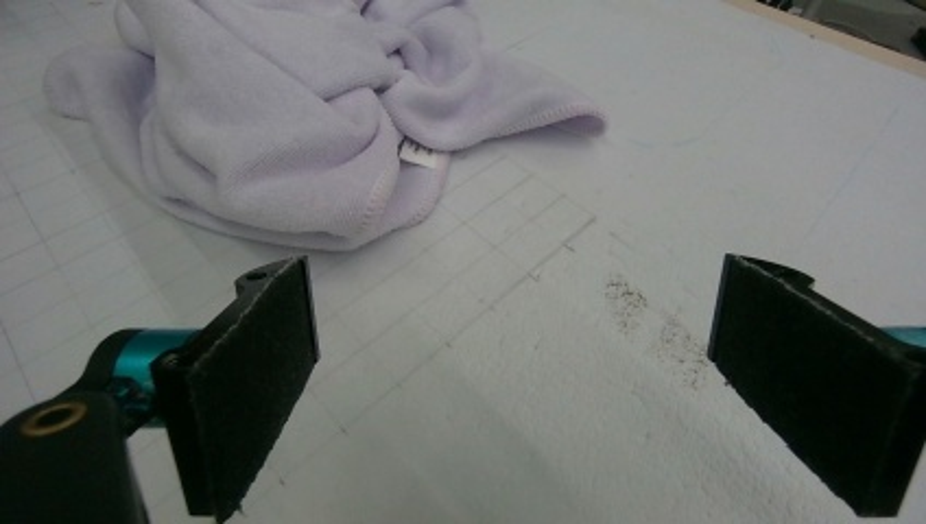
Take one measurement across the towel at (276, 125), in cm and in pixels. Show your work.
Actual span ≈ 23.4 cm
Edges: (92, 125), (547, 125)
Span in pixels = 547 - 92 = 455 px
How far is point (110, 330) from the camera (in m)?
0.175
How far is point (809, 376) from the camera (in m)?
0.074
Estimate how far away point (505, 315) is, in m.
0.187
